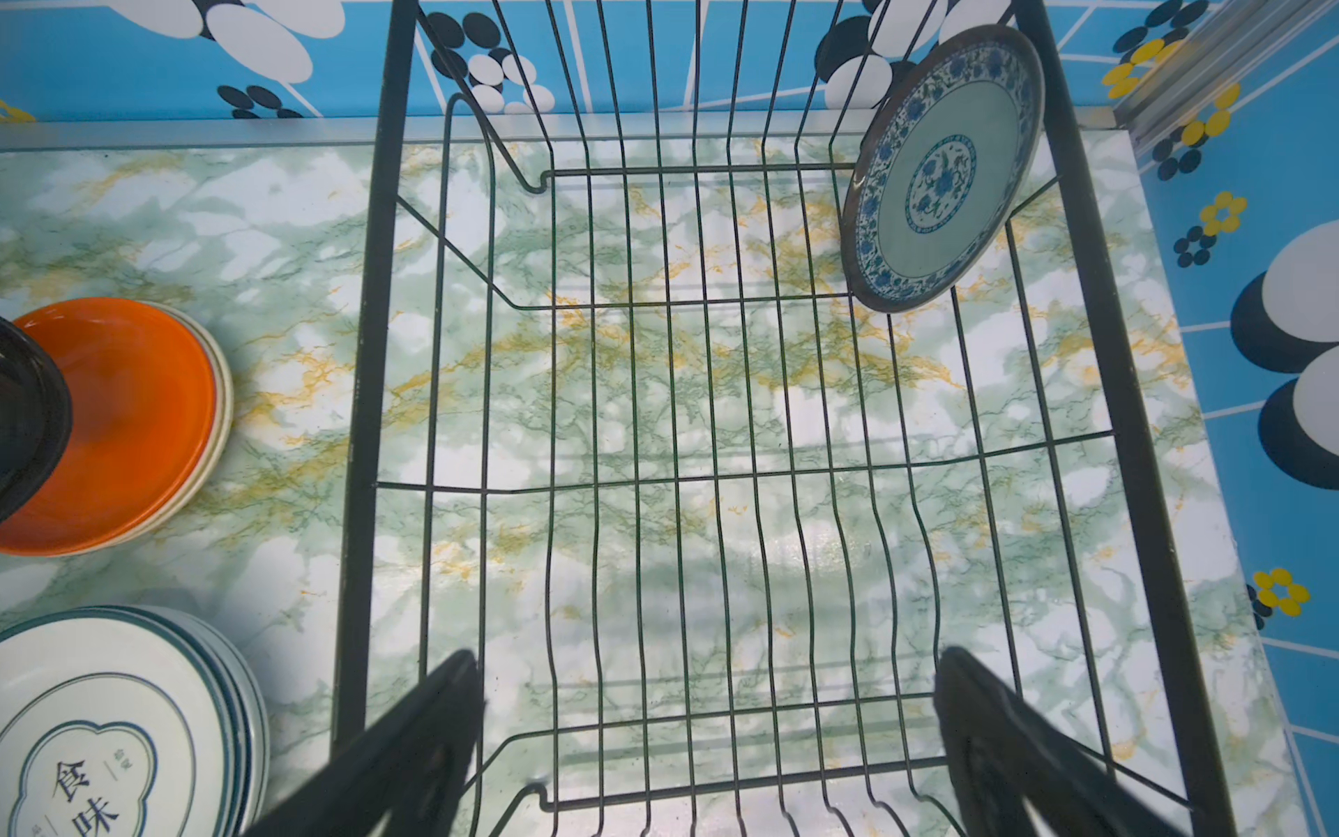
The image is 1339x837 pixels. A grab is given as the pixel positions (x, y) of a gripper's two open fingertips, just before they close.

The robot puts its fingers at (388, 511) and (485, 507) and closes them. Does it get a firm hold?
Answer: No

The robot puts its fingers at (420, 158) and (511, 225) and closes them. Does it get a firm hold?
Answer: Yes

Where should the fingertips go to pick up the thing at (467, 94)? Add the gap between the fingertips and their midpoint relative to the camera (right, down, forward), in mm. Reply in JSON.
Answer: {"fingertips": [[421, 218], [512, 215]], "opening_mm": 52, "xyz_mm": [-134, -106, 272]}

